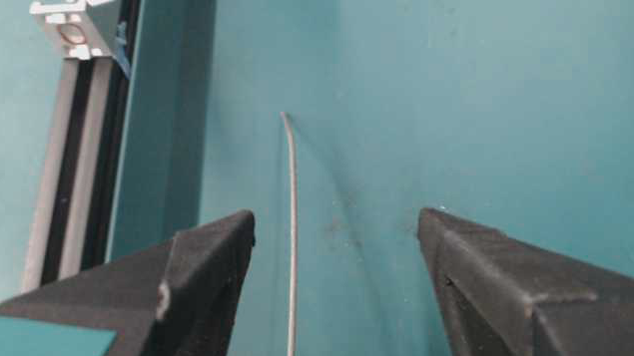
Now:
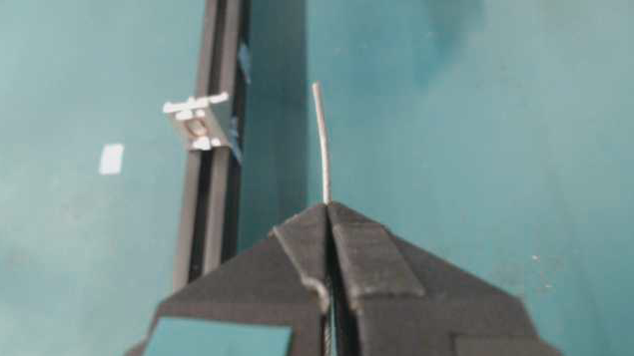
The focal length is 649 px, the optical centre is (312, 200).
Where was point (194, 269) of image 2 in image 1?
[61, 203]
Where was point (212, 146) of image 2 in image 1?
[91, 55]
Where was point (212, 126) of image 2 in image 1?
[90, 33]
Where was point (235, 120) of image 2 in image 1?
[123, 25]
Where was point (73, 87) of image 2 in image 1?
out of view
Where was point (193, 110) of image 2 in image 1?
[66, 13]
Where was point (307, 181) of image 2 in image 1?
[204, 102]
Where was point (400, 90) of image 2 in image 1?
[318, 5]
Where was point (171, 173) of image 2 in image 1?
[50, 76]
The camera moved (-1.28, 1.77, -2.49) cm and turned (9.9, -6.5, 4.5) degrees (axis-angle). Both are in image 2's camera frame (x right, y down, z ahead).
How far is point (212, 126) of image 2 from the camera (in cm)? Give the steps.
Same point in image 1: (90, 33)
Lens distortion: small
Without the rotation = (90, 33) rotated by (-9.9, 6.5, -4.5) degrees = (167, 166)
Disparity in x = 167 − 212 = -45 px
Pixels from centre = 167 − 312 = -145 px
Depth = (focal length × move right − pixels from centre × move ahead) / disparity = (649 × (-1.28) − (-145) × (-2.49)) / (-45) = (-830.72 − 361.05) / (-45) = -1191.77 / (-45) = 26.5 cm
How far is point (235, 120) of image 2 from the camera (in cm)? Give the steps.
Same point in image 1: (123, 25)
Lens distortion: small
Without the rotation = (123, 25) rotated by (-9.9, 6.5, -4.5) degrees = (197, 156)
Disparity in x = 197 − 235 = -38 px
Pixels from centre = 197 − 312 = -115 px
Depth = (focal length × move right − pixels from centre × move ahead) / disparity = (649 × (-1.28) − (-115) × (-2.49)) / (-38) = (-830.72 − 286.35) / (-38) = -1117.07 / (-38) = 29.4 cm
